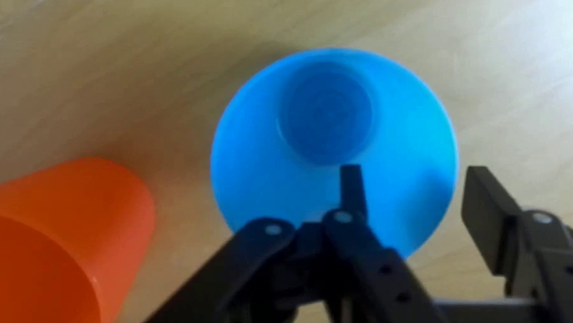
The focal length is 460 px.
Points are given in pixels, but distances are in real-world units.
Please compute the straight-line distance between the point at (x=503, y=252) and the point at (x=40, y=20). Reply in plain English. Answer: Measured point to point, the point at (x=503, y=252) and the point at (x=40, y=20) are 21.3 cm apart.
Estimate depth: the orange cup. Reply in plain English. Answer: From the lens, the orange cup is about 20.5 cm away.
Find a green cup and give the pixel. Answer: I can't see the green cup here.
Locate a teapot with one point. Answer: This image doesn't seem to have a teapot in it.
